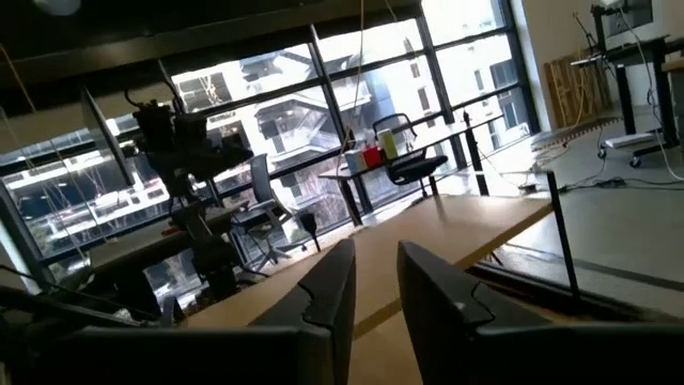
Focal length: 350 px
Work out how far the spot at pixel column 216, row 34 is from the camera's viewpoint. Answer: 3.486 m
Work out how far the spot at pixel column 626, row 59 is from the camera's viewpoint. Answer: 2.798 m
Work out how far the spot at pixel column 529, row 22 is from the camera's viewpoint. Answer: 4.764 m
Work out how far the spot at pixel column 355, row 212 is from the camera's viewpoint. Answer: 2.924 m
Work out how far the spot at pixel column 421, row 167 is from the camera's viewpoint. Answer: 3.253 m
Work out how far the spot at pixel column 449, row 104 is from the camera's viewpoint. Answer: 4.739 m
